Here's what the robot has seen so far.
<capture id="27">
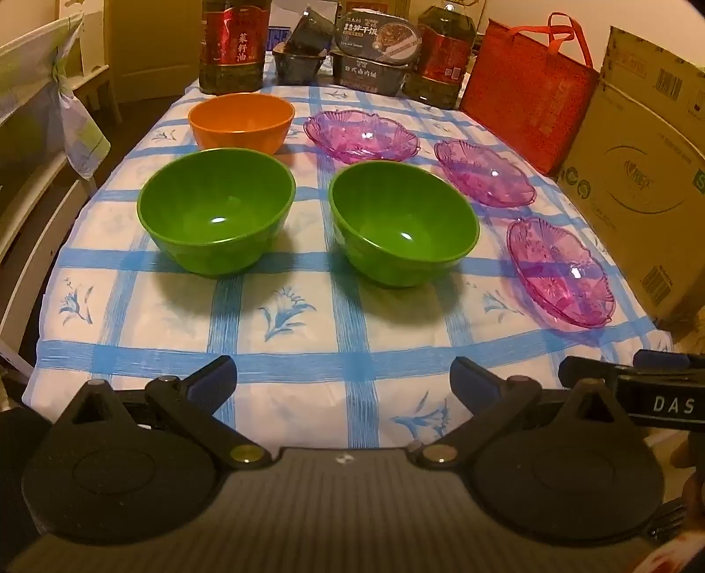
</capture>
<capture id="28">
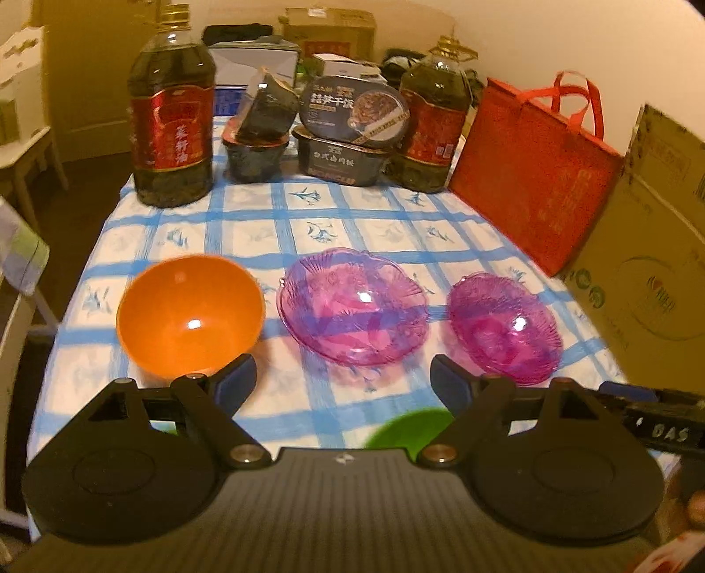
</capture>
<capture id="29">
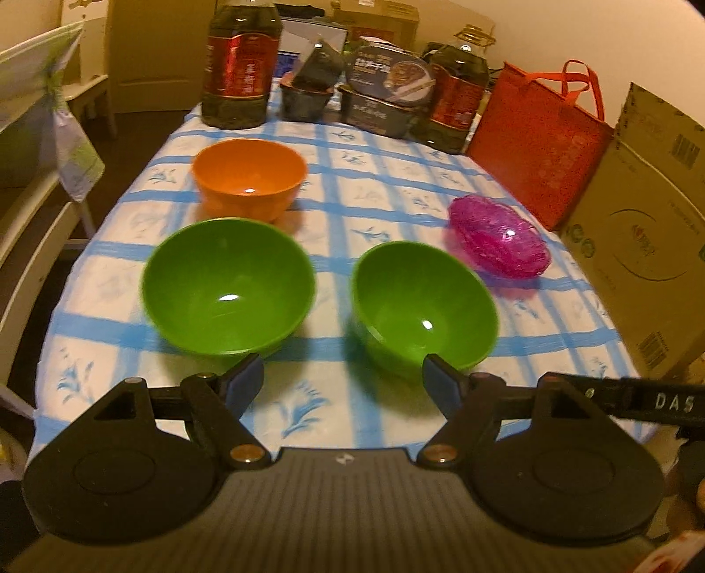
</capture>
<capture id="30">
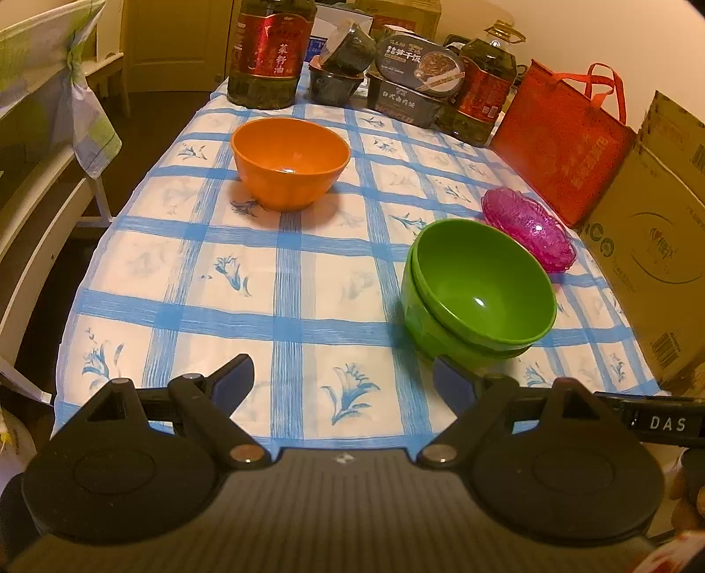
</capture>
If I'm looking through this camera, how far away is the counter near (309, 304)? Approximately 32.5 centimeters
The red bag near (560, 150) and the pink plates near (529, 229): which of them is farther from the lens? The red bag
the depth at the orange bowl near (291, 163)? Approximately 44.3 centimeters
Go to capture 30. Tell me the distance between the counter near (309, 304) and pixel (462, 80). Approximately 66.0 centimeters
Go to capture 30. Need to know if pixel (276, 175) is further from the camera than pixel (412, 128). No
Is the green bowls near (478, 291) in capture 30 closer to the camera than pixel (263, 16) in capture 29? Yes
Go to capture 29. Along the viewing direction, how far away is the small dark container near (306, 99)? Approximately 65.8 centimeters
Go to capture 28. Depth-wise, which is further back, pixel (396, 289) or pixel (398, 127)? Pixel (398, 127)
